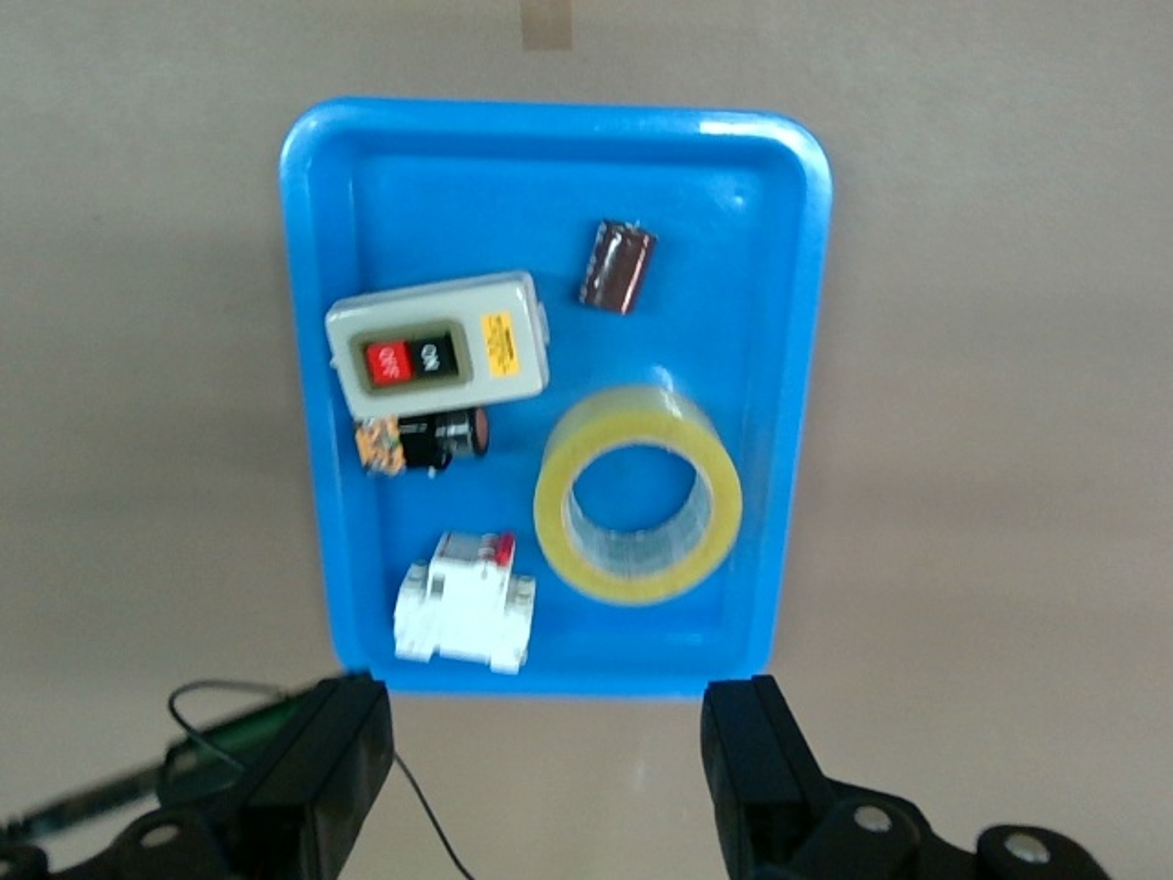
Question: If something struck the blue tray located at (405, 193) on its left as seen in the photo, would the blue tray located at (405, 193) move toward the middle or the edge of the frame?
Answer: The middle

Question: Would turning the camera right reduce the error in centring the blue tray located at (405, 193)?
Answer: No

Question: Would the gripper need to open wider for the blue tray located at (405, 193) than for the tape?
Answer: Yes

